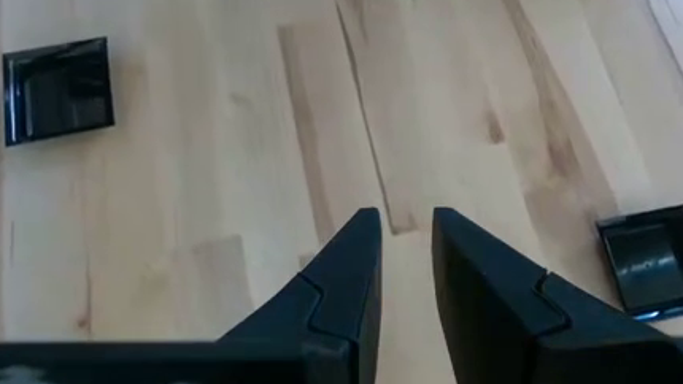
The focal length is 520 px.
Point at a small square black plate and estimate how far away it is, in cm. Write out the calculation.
Pixel: (59, 102)
Edge pixels: (3, 100), (108, 82)
Size in pixels = sqrt((108 - 3)**2 + (100 - 82)**2) = 107 px
Real size ~ 6.1 cm
Depth = focal length * real size / size in pixels = 520 * 6.1 / 107 = 29.6 cm
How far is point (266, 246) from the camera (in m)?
0.30
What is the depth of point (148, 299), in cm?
28.9
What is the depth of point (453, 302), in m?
0.09
